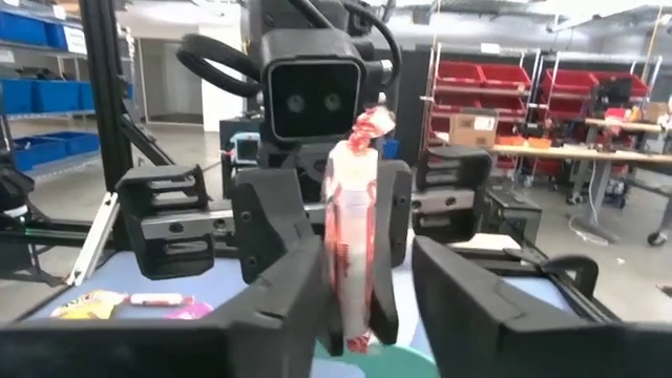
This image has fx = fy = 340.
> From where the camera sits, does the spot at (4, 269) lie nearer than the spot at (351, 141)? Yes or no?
no
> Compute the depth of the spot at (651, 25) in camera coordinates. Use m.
4.07 m
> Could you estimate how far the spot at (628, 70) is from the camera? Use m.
3.96 m
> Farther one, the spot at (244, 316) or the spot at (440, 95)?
the spot at (440, 95)
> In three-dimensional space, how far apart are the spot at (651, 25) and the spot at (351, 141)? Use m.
5.80 m
